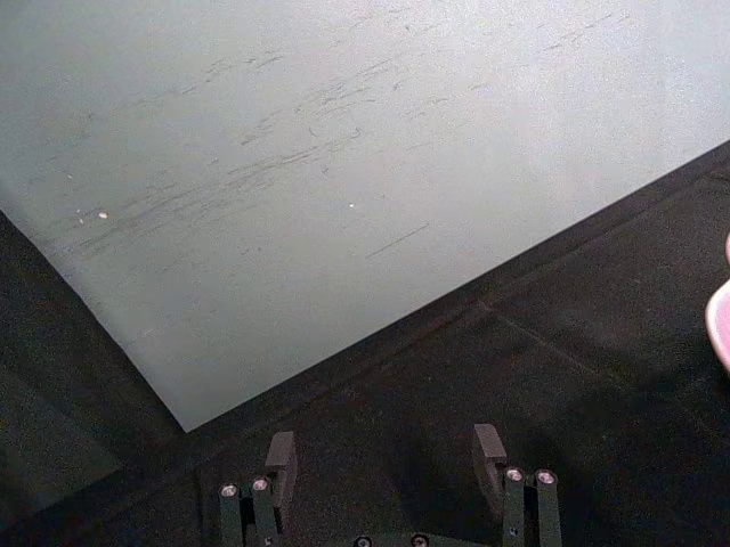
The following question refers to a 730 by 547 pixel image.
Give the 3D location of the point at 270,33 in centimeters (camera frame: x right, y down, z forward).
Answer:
(-13.1, -31.8, 60.9)

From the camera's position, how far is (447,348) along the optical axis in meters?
0.389

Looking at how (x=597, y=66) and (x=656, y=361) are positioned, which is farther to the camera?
(x=597, y=66)

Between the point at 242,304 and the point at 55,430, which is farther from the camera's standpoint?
the point at 242,304

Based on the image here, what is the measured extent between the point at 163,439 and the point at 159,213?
0.342 metres

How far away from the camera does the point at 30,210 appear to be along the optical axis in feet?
1.907

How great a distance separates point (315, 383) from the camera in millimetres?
411

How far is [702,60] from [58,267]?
118.9 centimetres

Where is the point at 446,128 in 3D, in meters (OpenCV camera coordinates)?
(0.131, -0.227, 0.736)

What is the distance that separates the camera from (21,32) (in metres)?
0.523

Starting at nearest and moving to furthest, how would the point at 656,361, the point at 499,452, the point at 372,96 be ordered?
the point at 499,452, the point at 656,361, the point at 372,96

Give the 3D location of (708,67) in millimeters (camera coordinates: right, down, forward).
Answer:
(684, -398, 890)

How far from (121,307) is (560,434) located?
24.02 inches

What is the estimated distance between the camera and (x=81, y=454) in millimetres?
589

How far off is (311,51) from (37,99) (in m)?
0.353

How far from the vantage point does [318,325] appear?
766 millimetres

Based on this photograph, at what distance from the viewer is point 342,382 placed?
399mm

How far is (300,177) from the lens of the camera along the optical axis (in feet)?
2.235

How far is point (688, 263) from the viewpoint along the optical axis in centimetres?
37.4

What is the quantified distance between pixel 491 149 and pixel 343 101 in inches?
10.81

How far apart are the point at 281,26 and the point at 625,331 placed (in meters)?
0.561

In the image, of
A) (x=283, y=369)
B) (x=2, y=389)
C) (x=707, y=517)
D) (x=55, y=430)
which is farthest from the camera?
(x=283, y=369)

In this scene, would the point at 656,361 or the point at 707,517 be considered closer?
the point at 707,517
